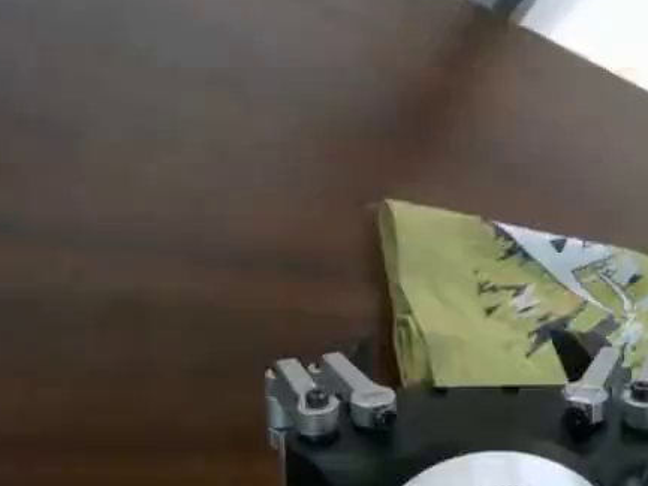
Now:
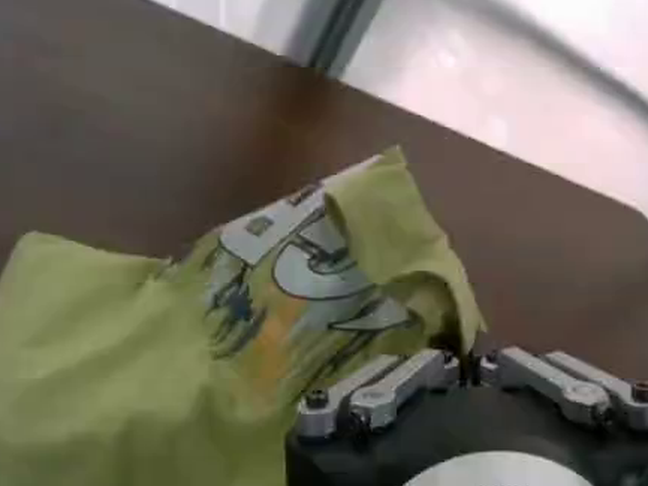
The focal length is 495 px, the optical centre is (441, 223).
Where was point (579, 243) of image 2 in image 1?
out of view
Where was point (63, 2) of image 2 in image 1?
out of view
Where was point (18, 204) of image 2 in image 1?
[422, 178]
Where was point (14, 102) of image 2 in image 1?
[381, 82]
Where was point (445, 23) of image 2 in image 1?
out of view
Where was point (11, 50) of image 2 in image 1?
[358, 30]
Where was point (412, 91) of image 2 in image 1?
[584, 31]
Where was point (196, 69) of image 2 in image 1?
[466, 33]
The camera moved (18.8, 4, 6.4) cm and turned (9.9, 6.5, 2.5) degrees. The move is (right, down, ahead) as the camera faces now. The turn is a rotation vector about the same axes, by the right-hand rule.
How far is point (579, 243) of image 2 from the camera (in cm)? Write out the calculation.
Same point in image 1: out of view, so can't triangulate
Depth ≈ 66.6 cm
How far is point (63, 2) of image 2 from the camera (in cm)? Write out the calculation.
Same point in image 1: out of view, so can't triangulate
Depth ≈ 42.0 cm
